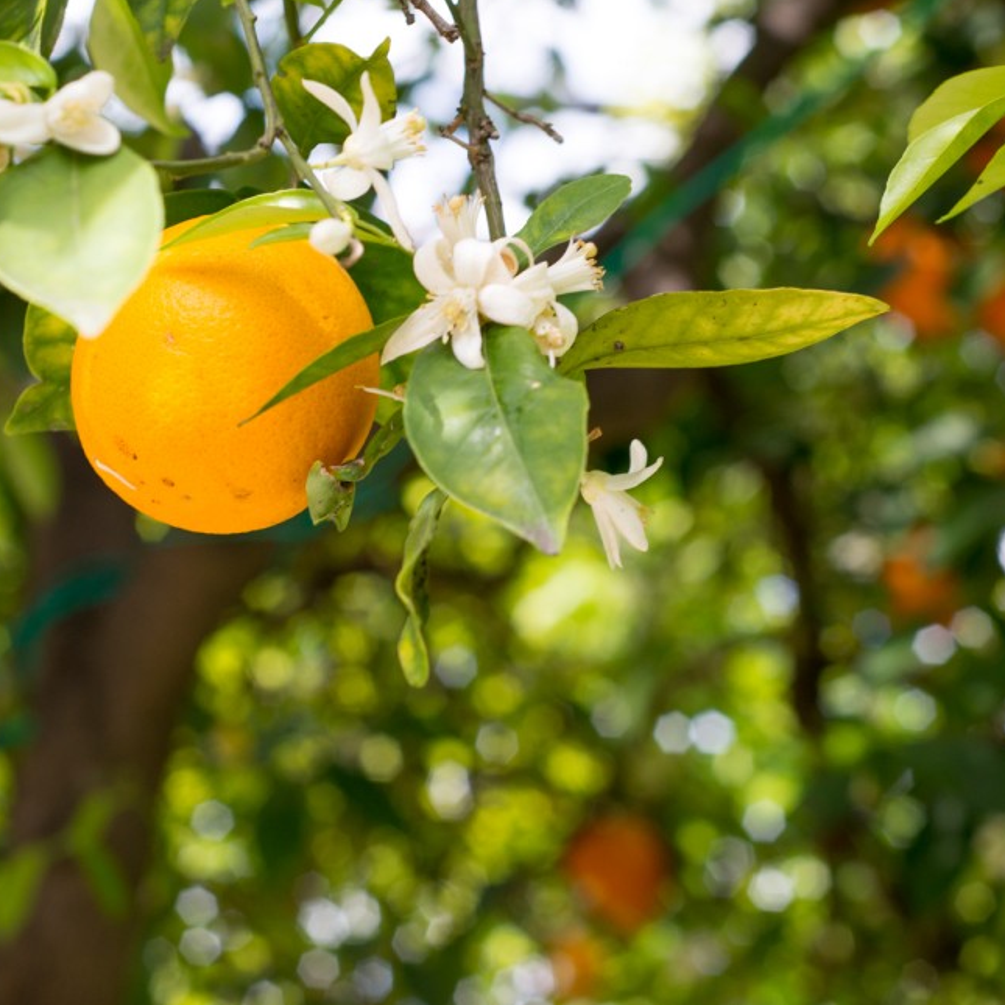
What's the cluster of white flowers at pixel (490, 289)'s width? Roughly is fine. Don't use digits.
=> four centimetres
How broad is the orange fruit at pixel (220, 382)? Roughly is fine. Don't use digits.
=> seven centimetres
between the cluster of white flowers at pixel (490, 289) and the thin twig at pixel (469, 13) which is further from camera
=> the thin twig
